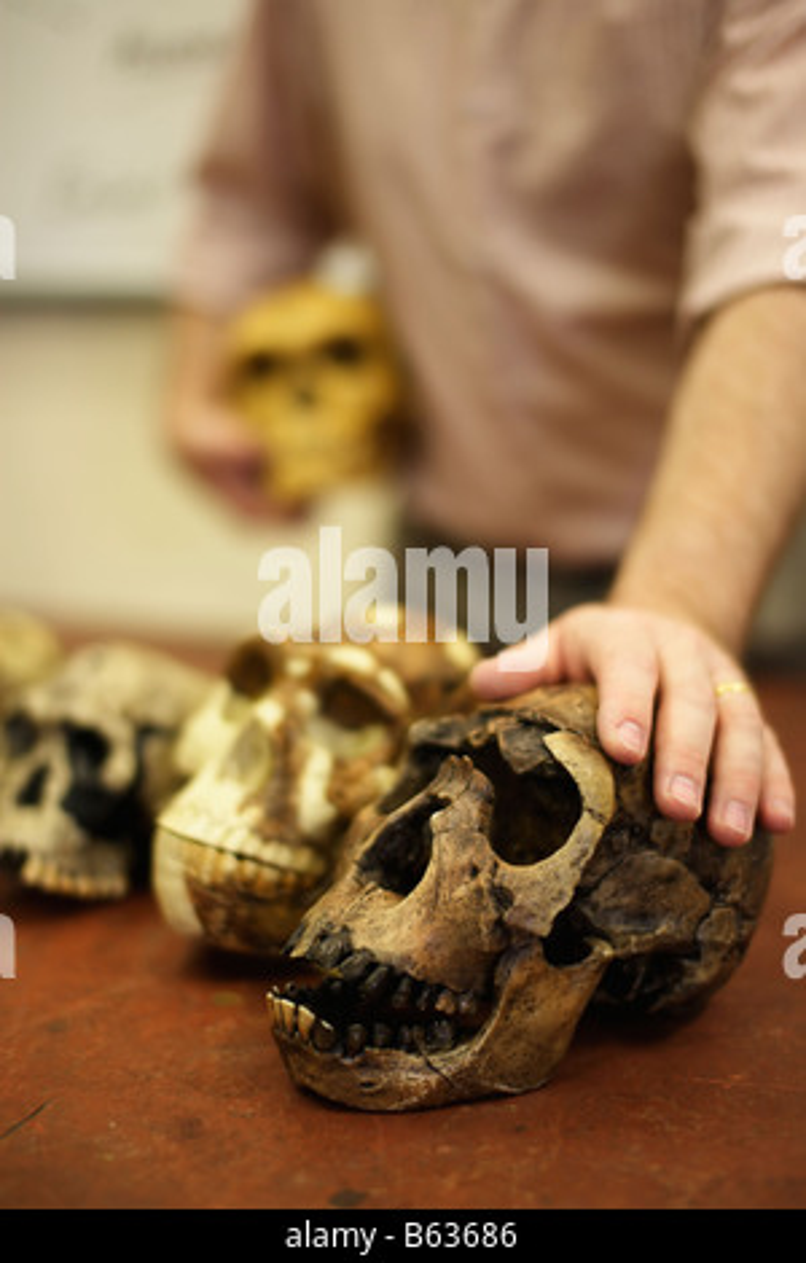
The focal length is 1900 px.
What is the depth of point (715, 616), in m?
0.746
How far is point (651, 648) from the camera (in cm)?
69.6
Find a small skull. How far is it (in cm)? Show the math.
Position in the image: (506, 912)
Edges: (280, 1046), (764, 837)
Apparent span = sqrt((764 - 280)^2 + (1046 - 837)^2) = 527 px
Physical span ≈ 18.0 cm
Depth = focal length * physical span / apparent span = 1900 * 18.0 / 527 = 64.9 cm
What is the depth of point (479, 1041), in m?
0.629
